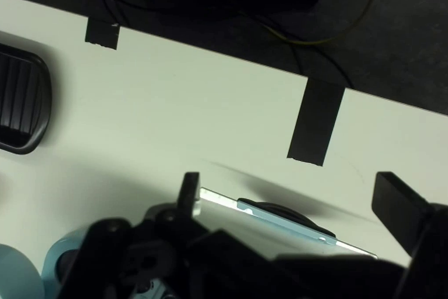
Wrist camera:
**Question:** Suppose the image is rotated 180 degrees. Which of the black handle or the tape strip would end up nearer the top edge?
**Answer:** The black handle

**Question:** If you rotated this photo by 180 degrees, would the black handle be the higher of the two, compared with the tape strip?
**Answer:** Yes

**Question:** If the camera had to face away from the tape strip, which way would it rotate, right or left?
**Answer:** Left

